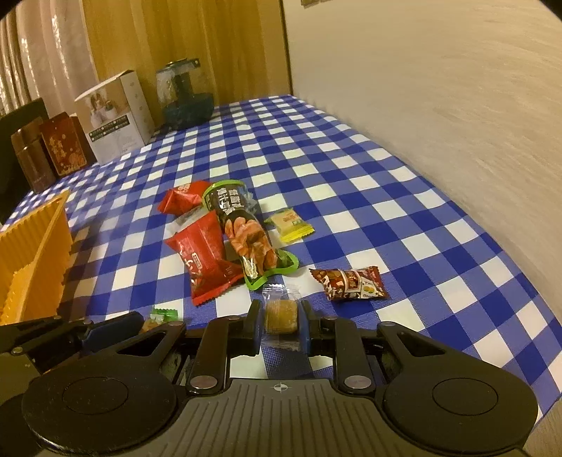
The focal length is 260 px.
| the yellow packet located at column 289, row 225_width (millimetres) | 26 |
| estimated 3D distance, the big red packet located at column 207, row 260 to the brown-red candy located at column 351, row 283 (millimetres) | 107 |
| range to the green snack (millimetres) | 186 |
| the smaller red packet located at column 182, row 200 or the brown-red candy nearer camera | brown-red candy |
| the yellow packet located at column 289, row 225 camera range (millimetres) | 235 |
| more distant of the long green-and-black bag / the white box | white box |
